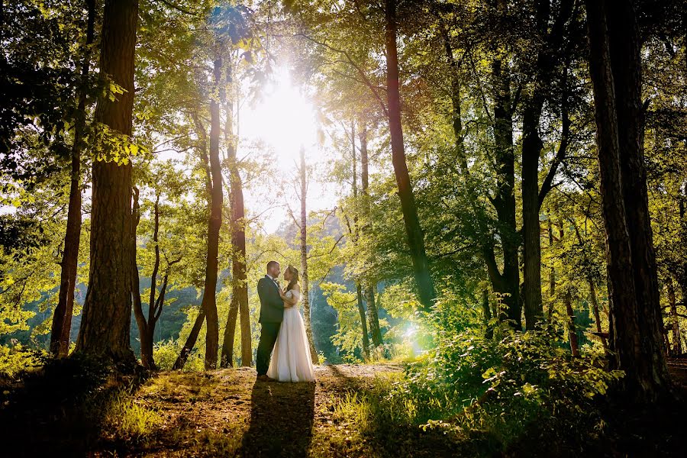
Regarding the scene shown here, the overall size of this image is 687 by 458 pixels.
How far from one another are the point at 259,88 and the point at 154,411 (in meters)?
5.99

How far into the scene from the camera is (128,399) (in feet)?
13.9

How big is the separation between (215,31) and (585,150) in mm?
11000

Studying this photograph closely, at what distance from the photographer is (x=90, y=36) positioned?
8.59 meters

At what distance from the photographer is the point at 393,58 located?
10203 mm

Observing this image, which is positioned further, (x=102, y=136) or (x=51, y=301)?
(x=51, y=301)

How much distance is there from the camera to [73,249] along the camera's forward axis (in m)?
9.70

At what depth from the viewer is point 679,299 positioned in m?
17.0

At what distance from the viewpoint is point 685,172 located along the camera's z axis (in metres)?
10.1

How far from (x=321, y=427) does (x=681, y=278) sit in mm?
14986

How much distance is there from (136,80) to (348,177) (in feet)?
41.1

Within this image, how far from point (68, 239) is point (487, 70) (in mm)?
12374

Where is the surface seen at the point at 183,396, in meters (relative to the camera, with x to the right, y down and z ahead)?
(-2.24, 2.35, 5.05)

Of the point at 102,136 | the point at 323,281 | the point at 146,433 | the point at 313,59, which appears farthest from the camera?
the point at 323,281

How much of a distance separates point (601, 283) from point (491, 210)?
4323 millimetres

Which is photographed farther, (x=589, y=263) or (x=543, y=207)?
(x=543, y=207)

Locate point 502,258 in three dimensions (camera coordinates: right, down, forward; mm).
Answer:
(6328, 1169, 14328)

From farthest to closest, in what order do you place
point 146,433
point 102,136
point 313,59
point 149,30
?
point 313,59 > point 149,30 > point 102,136 > point 146,433

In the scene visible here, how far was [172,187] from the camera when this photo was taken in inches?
540

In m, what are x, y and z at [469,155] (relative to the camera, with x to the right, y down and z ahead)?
(4.43, -2.58, 12.64)

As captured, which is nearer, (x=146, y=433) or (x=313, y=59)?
(x=146, y=433)

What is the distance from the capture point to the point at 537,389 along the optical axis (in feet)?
12.8

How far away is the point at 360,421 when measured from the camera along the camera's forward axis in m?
4.46
